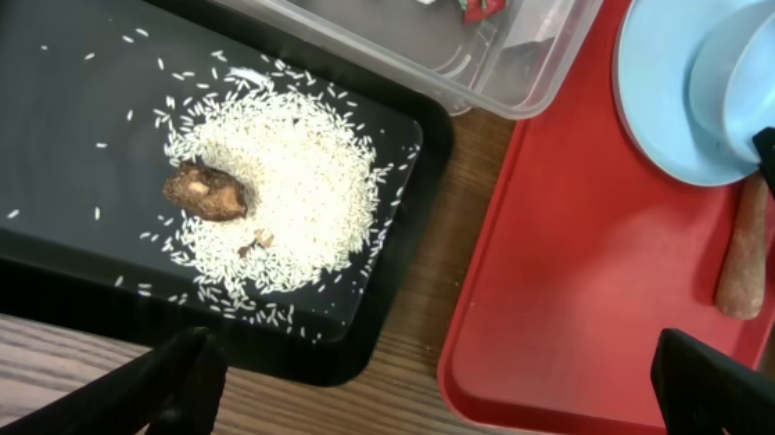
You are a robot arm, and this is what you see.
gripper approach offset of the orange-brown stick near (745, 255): 241 mm
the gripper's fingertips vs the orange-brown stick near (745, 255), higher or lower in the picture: Lower
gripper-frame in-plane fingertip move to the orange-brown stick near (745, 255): Right by 255 mm, down by 137 mm
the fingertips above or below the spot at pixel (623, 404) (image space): Above
